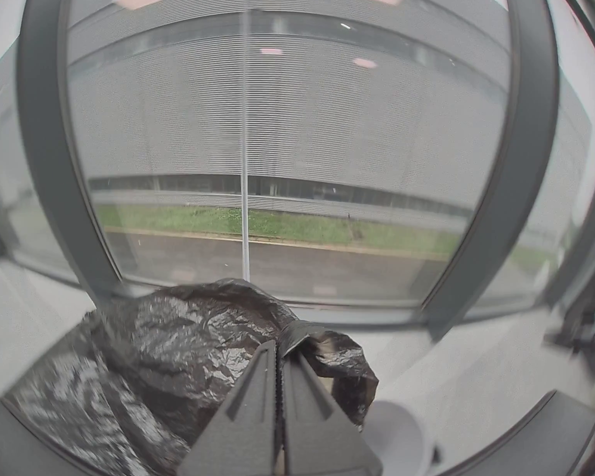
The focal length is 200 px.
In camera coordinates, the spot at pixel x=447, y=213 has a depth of 59 cm.
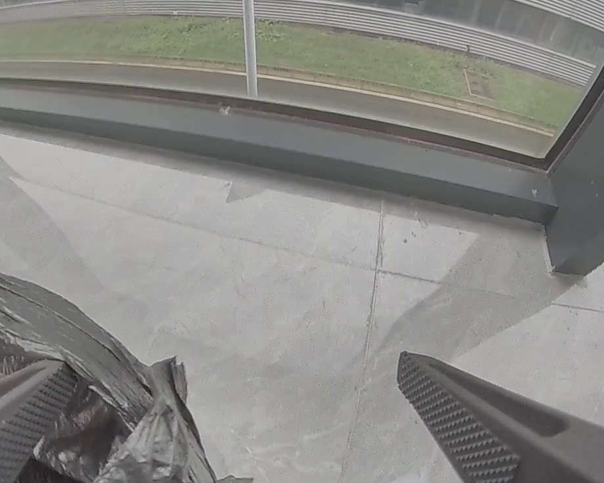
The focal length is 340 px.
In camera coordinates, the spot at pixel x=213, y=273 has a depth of 41 cm.
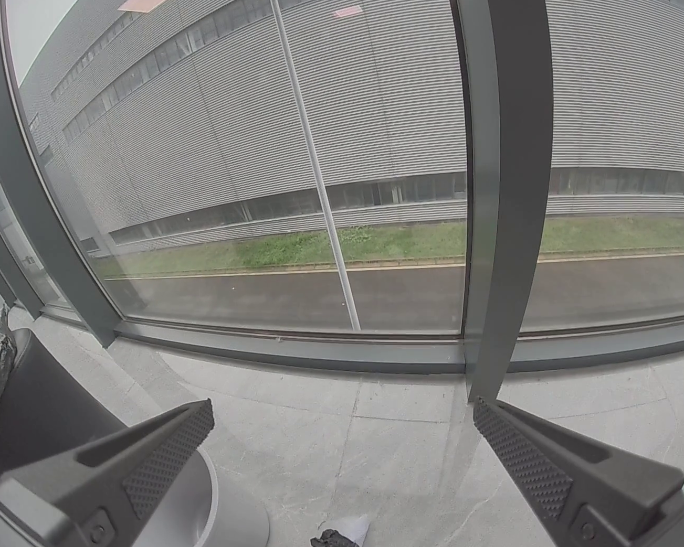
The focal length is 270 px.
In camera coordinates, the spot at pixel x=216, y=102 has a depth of 45 cm.
